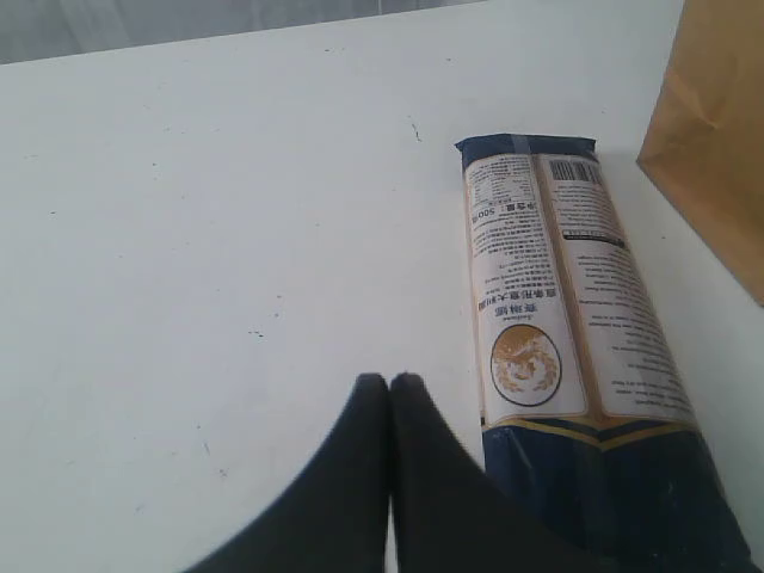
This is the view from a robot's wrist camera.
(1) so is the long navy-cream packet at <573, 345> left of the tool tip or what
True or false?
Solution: false
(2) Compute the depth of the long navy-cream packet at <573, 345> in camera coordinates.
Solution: 10.0 inches
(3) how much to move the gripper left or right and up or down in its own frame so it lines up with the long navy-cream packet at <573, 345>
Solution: right 3.2 inches and down 2.1 inches
